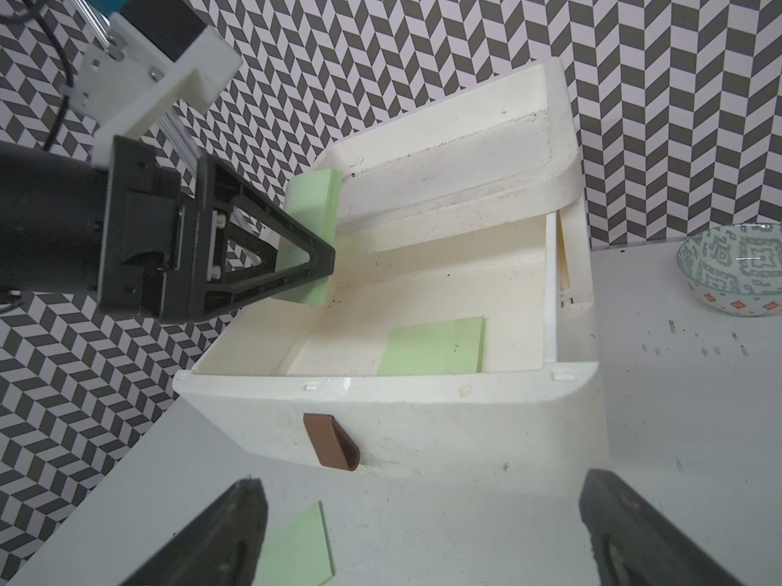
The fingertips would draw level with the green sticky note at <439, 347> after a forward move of 14.7 centimetres.
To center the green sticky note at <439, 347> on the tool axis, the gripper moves 2.7 centimetres to the right and 6.4 centimetres down.
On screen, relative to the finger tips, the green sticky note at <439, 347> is higher.
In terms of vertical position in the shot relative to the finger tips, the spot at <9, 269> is further up.
